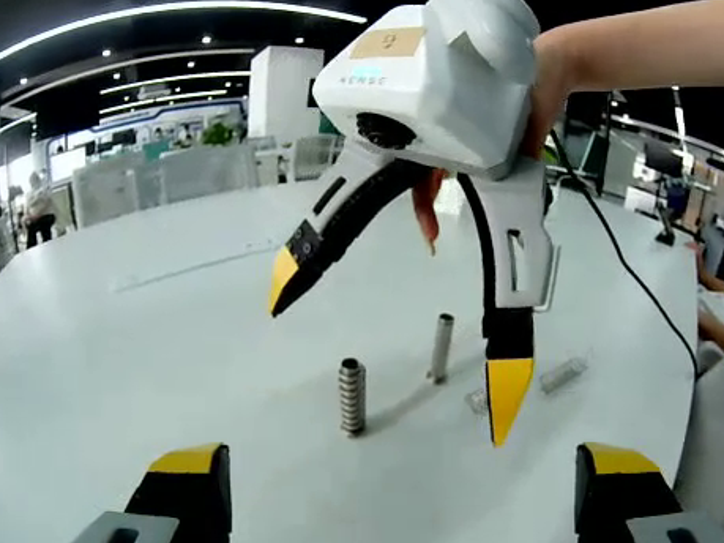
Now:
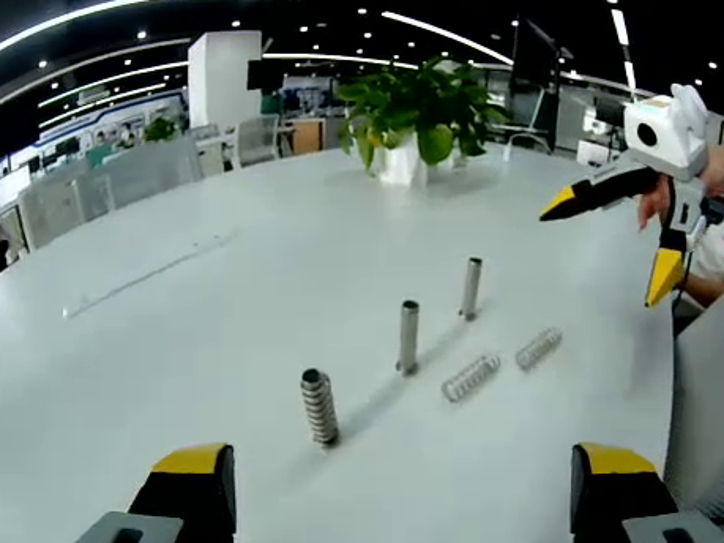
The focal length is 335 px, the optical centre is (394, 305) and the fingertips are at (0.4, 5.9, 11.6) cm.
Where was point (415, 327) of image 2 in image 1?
[449, 339]
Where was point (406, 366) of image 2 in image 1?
[436, 375]
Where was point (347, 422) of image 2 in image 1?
[376, 416]
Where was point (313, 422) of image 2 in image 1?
[344, 408]
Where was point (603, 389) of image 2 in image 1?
[620, 419]
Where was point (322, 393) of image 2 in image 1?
[358, 381]
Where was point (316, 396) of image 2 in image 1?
[352, 383]
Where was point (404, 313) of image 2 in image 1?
[440, 324]
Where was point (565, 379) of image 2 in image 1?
[585, 407]
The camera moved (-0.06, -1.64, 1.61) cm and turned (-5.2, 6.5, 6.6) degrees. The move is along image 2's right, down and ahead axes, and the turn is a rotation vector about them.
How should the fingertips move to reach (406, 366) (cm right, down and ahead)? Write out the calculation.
Same point in image 1: (436, 375)
Lens distortion: small
Without the rotation = (436, 375) rotated by (5.2, -6.5, -6.6) degrees = (403, 340)
Disparity in y = 340 - 366 = -26 px
Pixels from centre = 340 - 305 = 35 px
Depth = (focal length × move down - pixels from centre × move ahead) / disparity = (335 × (-1.64) - 35 × 1.61) / (-26) = (-549.4 - 56.35) / (-26) = -605.75 / (-26) = 23.3 cm
Right of the camera = (x - centre x) × depth / focal length = (406 - 394) × 23.3 / 335 = 0.8 cm
Down from the camera = (y - centre y) × depth / focal length = (366 - 305) × 23.3 / 335 = 4.2 cm
Offset = (right, down, depth) - fingertips = (0.8, 4.2, 23.3) - (0.4, 5.9, 11.6) = (0.4, -1.7, 11.7) cm
Between the fingers? no
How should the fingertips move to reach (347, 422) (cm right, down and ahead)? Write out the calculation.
Same point in image 1: (376, 416)
Lens distortion: small
Without the rotation = (376, 416) rotated by (5.2, -6.5, -6.6) degrees = (350, 388)
Disparity in y = 388 - 422 = -34 px
Pixels from centre = 388 - 305 = 83 px
Depth = (focal length × move down - pixels from centre × move ahead) / disparity = (335 × (-1.64) - 83 × 1.61) / (-34) = (-549.4 - 133.63) / (-34) = -683.03 / (-34) = 20.1 cm
Right of the camera ≈ -3.0 cm
Down from the camera ≈ 7.3 cm
Offset = (right, down, depth) - fingertips = (-3.0, 7.3, 20.1) - (0.4, 5.9, 11.6) = (-3.4, 1.4, 8.5) cm
Between the fingers? no
